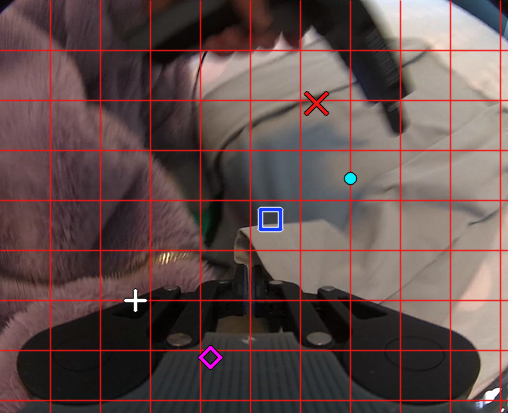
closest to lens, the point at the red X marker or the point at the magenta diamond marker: the point at the magenta diamond marker
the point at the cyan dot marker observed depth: 0.227 m
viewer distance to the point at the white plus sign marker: 0.073 m
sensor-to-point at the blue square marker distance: 0.243 m
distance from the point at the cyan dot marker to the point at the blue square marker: 0.093 m
